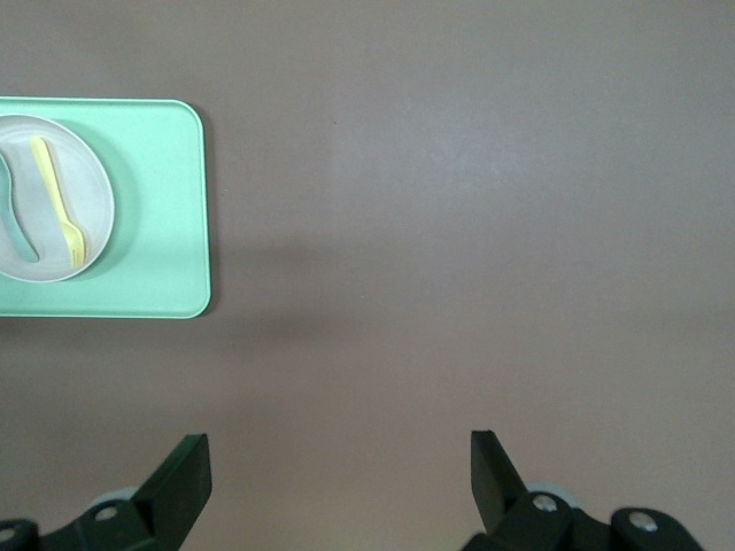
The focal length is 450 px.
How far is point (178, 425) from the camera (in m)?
0.602
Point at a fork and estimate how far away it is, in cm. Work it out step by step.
Pixel: (39, 148)
Edge pixels: (36, 137), (82, 264)
Span in pixels = √((82 - 36)² + (264 - 137)²) = 135 px
True span ≈ 15.8 cm
Distance from the camera = focal length × true span / span in pixels = 450 × 15.8 / 135 = 52.7 cm
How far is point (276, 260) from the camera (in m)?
0.559
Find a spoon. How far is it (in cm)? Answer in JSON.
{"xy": [18, 240], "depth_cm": 54.3}
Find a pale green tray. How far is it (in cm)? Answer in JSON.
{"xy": [152, 269], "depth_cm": 55.9}
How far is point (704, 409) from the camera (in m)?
0.595
